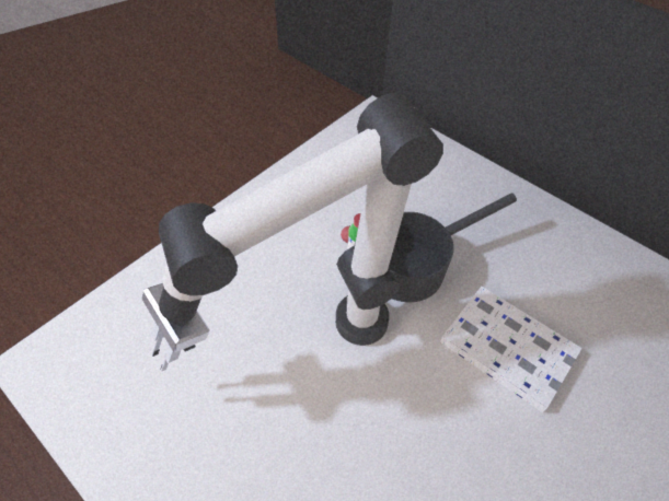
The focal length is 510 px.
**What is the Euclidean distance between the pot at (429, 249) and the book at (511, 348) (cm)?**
approx. 28.0 centimetres

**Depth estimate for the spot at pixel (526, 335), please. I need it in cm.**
approx. 98.5 centimetres

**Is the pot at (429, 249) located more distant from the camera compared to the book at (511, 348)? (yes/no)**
yes

